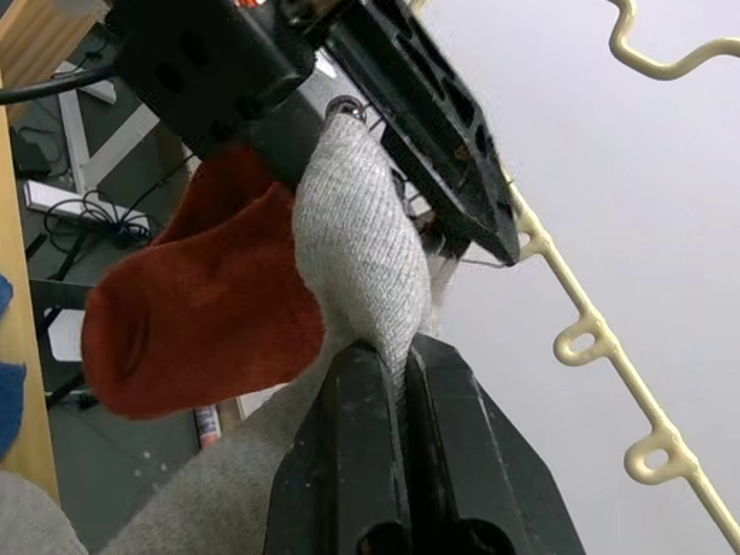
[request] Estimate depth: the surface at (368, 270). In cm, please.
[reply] 9.1 cm
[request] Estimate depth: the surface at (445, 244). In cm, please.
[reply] 13.9 cm
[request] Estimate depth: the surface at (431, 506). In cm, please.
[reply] 6.6 cm
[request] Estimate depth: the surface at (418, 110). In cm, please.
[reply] 13.0 cm
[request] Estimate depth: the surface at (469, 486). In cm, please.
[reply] 6.3 cm
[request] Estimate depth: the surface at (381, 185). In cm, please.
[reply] 9.9 cm
